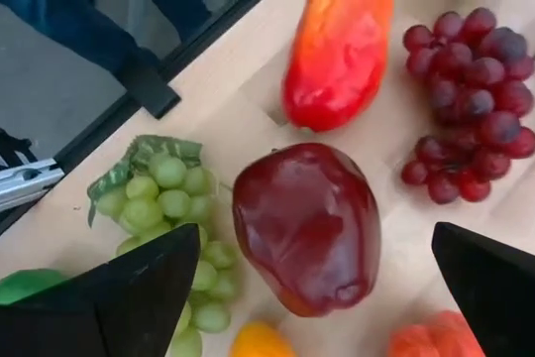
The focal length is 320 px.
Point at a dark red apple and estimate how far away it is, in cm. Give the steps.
Pixel: (307, 227)
Edges: (282, 149), (336, 310)
Span in pixels = √((336 − 282)² + (310 − 149)²) = 170 px
Real span ≈ 8.3 cm
Depth = focal length × real span / span in pixels = 320 × 8.3 / 170 = 15.6 cm
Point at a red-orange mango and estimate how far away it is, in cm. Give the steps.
Pixel: (336, 55)
Edges: (291, 50), (383, 73)
Span in pixels = √((383 − 291)² + (73 − 50)²) = 95 px
Real span ≈ 5.7 cm
Depth = focal length × real span / span in pixels = 320 × 5.7 / 95 = 19.2 cm
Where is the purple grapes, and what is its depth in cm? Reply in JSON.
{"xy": [472, 94], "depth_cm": 17.5}
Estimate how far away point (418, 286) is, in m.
0.200
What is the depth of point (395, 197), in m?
0.213
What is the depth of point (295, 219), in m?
0.153
